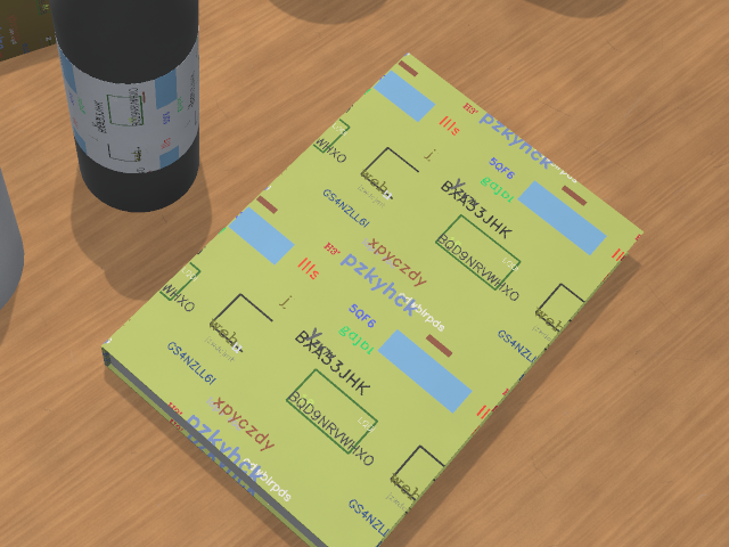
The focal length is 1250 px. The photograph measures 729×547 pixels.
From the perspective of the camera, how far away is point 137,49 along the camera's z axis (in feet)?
1.613

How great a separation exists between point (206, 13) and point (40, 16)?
0.298ft

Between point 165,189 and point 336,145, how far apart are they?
86mm

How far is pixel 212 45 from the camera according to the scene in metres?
0.661

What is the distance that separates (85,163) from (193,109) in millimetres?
65

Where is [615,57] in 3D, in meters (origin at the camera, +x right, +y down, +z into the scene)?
(0.137, -0.118, 0.688)

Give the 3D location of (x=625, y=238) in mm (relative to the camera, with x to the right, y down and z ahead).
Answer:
(127, -17, 613)

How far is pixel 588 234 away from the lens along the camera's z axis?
61.1 cm

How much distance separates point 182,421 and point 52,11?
0.188 metres

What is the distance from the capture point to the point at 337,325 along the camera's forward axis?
0.576 meters

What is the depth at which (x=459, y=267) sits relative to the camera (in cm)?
59.6

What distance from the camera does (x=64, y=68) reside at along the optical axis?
528 mm

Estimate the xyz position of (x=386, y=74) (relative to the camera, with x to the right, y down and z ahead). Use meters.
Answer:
(0.011, -0.101, 0.636)

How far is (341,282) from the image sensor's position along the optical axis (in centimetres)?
58.5

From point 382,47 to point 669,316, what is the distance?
0.677 feet

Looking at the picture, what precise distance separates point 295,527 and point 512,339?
0.432 feet

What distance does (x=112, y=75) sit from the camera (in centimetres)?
50.7

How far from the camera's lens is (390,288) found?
0.587m
